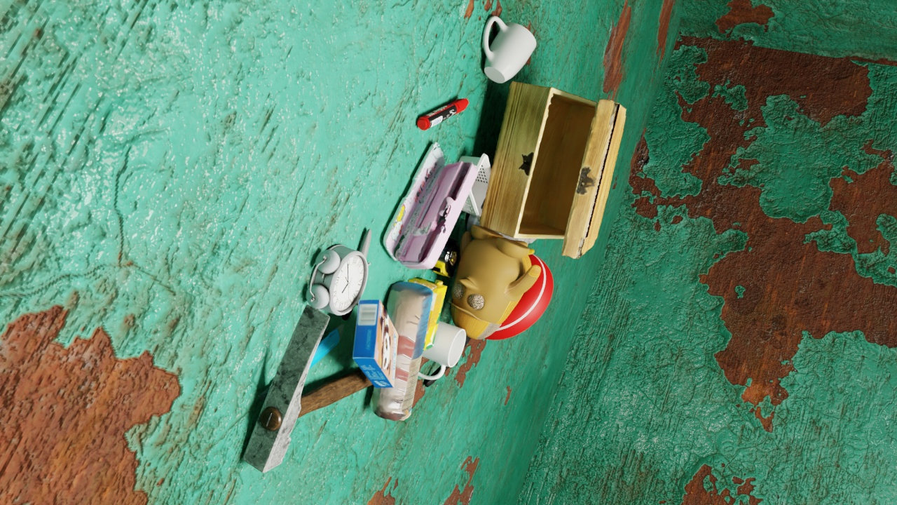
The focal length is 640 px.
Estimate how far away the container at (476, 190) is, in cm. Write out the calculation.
Edge pixels: (474, 156), (478, 218)
True size across the line of sight ≈ 11.7 cm
Size in the image = √((478 − 474)² + (218 − 156)²) = 62 px
Depth = focal length × true size / size in the image = 640 × 11.7 / 62 = 120.8 cm
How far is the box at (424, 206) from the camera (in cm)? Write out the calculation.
Edge pixels: (463, 161), (407, 267)
True size across the line of sight ≈ 19.3 cm
Size in the image = √((463 − 407)² + (267 − 161)²) = 120 px
Depth = focal length × true size / size in the image = 640 × 19.3 / 120 = 102.9 cm
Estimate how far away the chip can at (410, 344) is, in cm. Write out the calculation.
Edge pixels: (412, 282), (389, 419)
True size across the line of sight ≈ 23.5 cm
Size in the image = √((412 − 389)² + (419 − 282)²) = 139 px
Depth = focal length × true size / size in the image = 640 × 23.5 / 139 = 108.2 cm
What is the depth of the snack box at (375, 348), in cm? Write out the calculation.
Edge pixels: (379, 300), (372, 384)
True size across the line of sight ≈ 12.3 cm
Size in the image = √((379 − 372)² + (384 − 300)²) = 84 px
Depth = focal length × true size / size in the image = 640 × 12.3 / 84 = 93.7 cm
